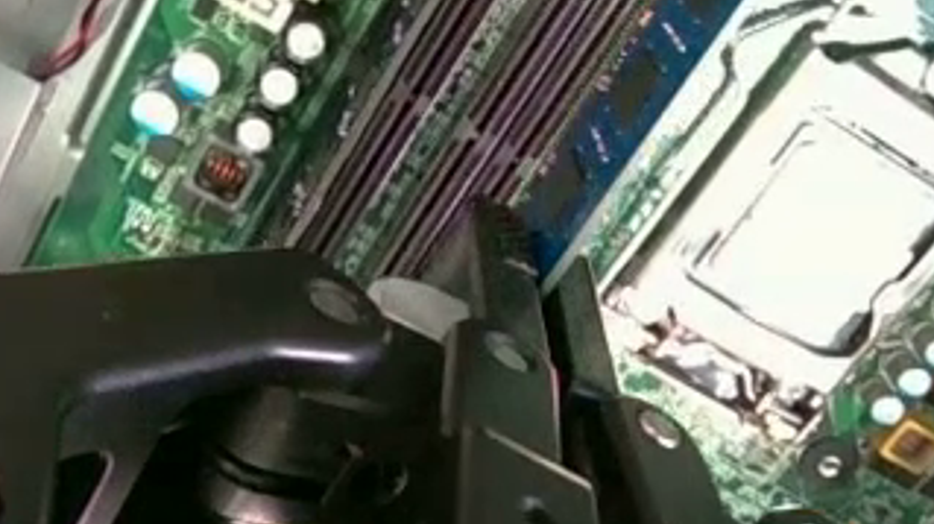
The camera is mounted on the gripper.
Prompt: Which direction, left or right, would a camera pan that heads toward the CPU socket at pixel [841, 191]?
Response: right

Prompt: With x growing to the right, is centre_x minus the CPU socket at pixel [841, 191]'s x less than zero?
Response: yes

